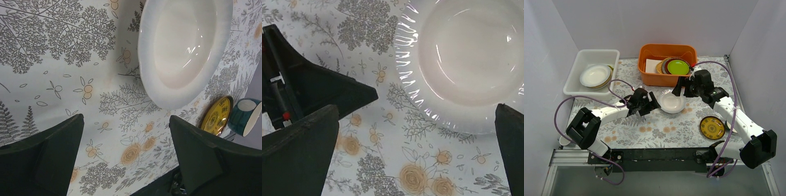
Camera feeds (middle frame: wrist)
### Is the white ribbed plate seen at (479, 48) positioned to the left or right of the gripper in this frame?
right

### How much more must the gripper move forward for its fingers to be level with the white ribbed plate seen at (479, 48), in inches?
5.7

